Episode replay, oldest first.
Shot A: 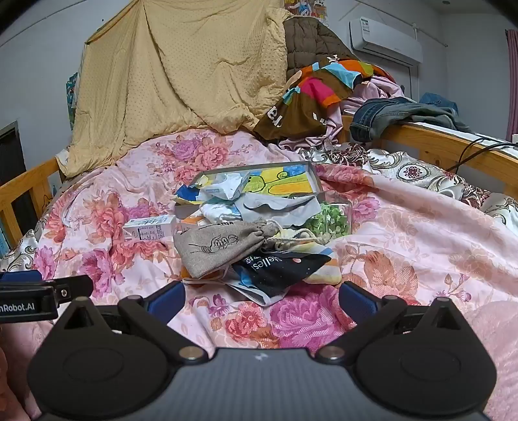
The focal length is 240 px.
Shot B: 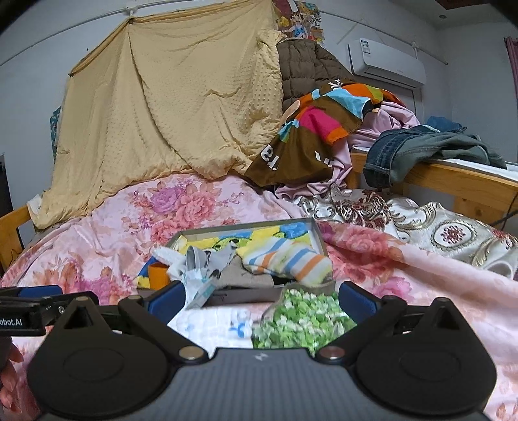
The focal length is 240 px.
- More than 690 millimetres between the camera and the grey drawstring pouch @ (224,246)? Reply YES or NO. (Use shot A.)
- NO
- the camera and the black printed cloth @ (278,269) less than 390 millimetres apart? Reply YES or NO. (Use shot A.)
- YES
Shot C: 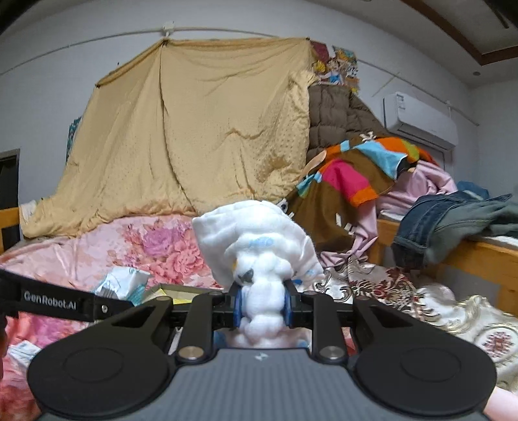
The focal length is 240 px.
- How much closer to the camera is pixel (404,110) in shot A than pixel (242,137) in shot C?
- 526 millimetres
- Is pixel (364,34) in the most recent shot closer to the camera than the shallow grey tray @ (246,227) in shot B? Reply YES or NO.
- NO
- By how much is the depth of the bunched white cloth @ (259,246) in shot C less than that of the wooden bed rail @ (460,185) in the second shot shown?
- 222 millimetres
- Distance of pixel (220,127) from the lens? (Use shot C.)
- About 1050 millimetres
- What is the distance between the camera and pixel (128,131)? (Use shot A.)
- About 908 millimetres
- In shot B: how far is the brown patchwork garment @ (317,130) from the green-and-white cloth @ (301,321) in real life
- About 583 millimetres
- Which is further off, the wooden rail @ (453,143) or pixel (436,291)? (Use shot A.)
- The wooden rail @ (453,143)
